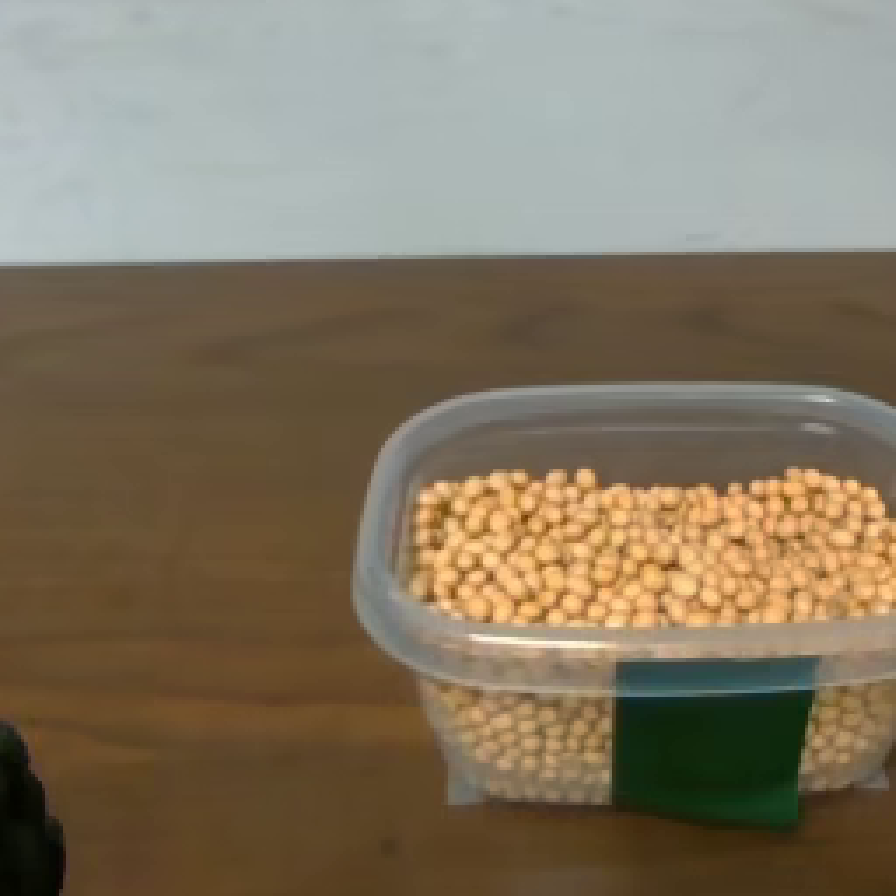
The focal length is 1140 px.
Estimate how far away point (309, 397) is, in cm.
48.8
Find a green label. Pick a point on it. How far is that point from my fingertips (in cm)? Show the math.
Where the fingertips would meet: pixel (588, 851), depth: about 9.5 cm
Green label: pixel (708, 750), depth: about 27.1 cm
Forward = object depth - fingertip depth = 27.1 - 9.5 = 17.6 cm
Right of the fingertips: about 2.8 cm
Down from the fingertips: about 4.1 cm
Total distance = sqrt(forward^2 + right^2 + down^2) = sqrt(17.6^2 + 2.8^2 + 4.1^2) = 18.3 cm
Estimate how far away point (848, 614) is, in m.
0.284
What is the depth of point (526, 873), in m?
0.285
